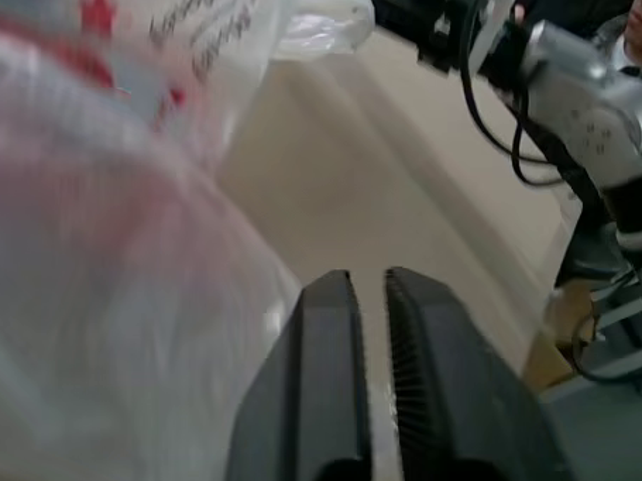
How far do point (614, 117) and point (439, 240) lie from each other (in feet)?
0.434

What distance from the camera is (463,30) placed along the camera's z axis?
1.108ft

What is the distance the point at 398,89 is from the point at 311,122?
14.3 cm

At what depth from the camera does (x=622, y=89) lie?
0.344 m

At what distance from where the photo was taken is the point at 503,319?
0.344m

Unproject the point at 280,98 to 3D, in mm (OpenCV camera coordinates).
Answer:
(-22, -77, 302)

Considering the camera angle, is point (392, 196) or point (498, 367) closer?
point (498, 367)

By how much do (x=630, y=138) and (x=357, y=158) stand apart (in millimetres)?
171

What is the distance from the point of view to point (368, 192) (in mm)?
318

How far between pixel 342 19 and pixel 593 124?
172mm

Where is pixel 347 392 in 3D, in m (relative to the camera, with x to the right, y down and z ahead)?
(0.003, 0.018, 0.066)

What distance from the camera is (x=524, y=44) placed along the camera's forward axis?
36.3 cm

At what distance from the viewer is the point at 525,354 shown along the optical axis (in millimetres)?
337

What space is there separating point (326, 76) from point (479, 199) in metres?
0.150

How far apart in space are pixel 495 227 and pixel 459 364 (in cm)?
36.2

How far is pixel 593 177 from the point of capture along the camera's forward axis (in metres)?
0.378

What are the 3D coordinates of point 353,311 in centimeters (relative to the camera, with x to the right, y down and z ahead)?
(0.5, 1.0, 8.0)

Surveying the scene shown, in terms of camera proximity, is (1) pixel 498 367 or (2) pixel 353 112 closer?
(1) pixel 498 367

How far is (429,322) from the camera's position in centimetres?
7.6

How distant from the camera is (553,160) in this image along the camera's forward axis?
0.408 meters
